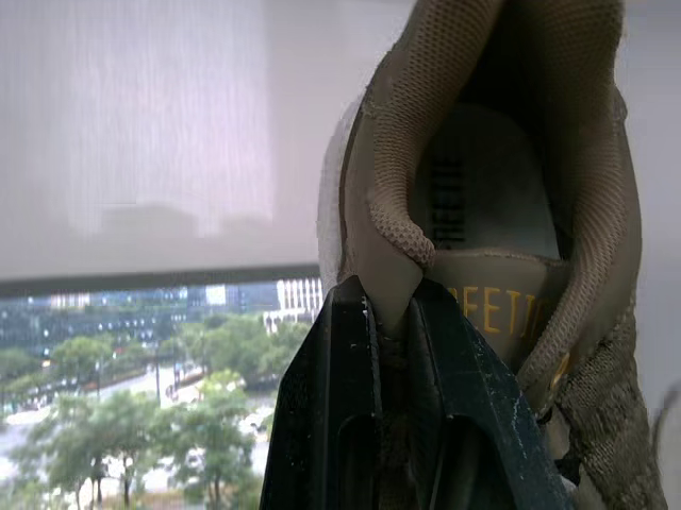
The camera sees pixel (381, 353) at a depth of 8 cm.
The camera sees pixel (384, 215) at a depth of 8 cm.
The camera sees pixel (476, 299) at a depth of 9 cm.
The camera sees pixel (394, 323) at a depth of 8 cm.
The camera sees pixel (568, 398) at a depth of 9 cm.
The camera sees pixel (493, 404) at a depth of 6 cm.
